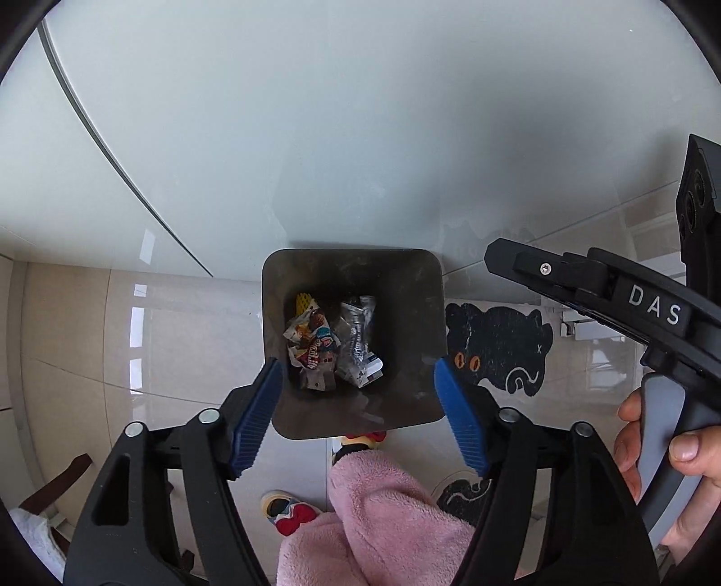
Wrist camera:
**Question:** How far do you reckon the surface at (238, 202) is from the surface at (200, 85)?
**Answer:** roughly 5.0 in

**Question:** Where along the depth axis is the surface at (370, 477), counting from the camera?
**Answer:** roughly 17.1 in

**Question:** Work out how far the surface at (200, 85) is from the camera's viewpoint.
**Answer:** roughly 3.3 in

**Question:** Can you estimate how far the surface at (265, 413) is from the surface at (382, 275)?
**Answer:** roughly 11.4 in

